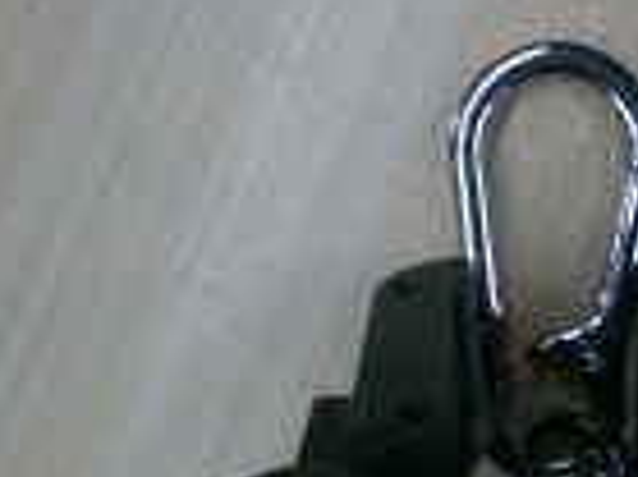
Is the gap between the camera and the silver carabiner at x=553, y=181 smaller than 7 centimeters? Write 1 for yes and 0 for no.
0

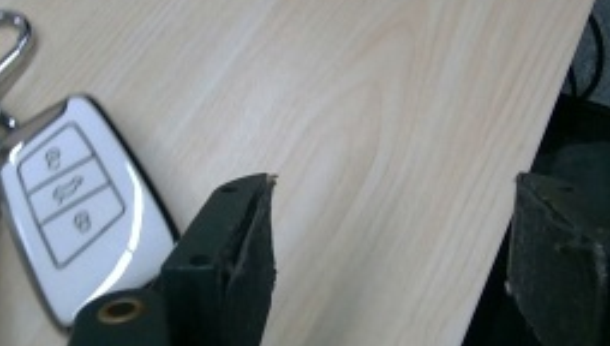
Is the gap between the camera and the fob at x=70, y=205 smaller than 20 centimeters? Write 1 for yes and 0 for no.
1

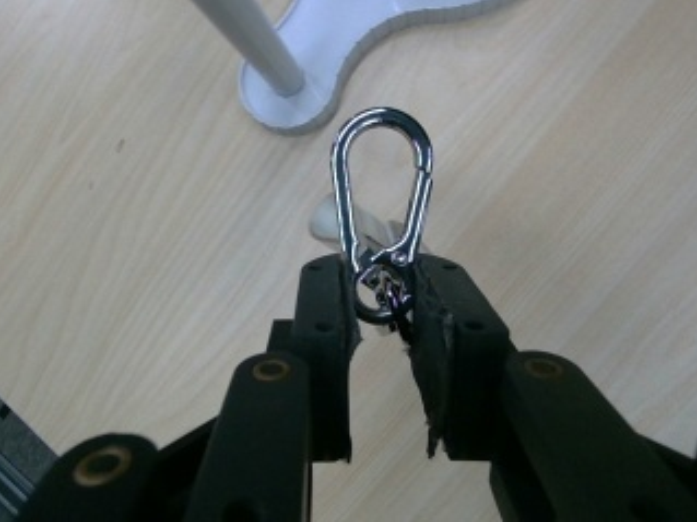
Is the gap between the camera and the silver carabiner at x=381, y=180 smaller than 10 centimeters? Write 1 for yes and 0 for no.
0

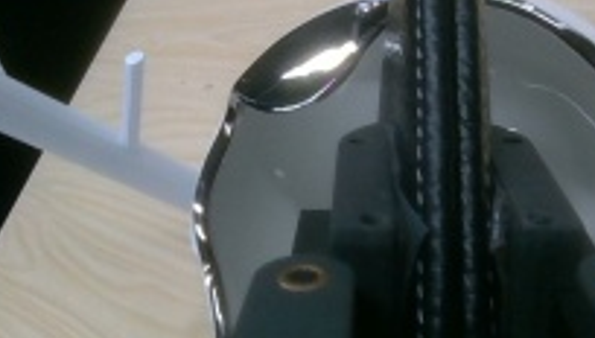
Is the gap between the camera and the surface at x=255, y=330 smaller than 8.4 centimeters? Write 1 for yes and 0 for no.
1

